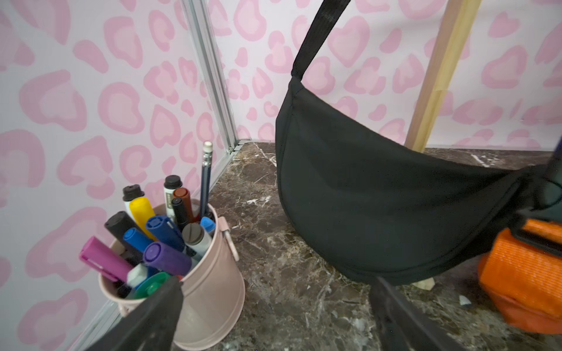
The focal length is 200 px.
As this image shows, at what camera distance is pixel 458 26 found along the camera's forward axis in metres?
0.159

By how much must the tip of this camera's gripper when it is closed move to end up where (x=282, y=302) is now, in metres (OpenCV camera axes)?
(0.009, 0.086, 0.129)

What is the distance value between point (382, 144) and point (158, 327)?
0.230m

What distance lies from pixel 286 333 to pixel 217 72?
474mm

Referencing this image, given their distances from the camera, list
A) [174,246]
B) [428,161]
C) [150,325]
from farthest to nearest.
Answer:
[428,161] → [174,246] → [150,325]

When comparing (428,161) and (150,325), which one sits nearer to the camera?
(150,325)

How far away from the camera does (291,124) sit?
0.267 m

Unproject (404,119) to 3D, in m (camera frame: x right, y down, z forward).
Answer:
(0.281, -0.112, 0.424)

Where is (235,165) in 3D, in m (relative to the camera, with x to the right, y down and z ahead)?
(-0.090, -0.019, 0.446)

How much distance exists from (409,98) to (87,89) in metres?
0.541

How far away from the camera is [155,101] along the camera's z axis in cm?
35.1

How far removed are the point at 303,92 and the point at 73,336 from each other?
425mm

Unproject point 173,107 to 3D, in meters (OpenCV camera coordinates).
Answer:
(-0.199, -0.125, 0.388)

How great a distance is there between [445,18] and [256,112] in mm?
397

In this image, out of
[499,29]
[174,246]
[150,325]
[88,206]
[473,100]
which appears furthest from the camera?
[473,100]

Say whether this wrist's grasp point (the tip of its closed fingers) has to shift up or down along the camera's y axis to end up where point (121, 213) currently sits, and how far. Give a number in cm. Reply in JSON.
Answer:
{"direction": "up", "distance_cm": 2.4}

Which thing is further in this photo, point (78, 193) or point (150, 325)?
point (78, 193)

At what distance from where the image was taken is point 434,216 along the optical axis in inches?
7.46

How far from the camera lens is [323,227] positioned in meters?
0.248

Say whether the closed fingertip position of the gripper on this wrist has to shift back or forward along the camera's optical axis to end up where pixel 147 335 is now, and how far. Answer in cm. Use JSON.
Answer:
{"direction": "back", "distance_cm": 2.6}

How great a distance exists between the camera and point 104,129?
27.8 centimetres

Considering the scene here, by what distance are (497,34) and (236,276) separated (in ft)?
1.704

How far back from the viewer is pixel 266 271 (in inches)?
9.98

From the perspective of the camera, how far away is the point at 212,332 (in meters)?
0.191

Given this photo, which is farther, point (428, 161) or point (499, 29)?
point (499, 29)

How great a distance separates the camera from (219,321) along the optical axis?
0.625ft

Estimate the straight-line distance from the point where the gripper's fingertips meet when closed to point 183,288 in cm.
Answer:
8.2
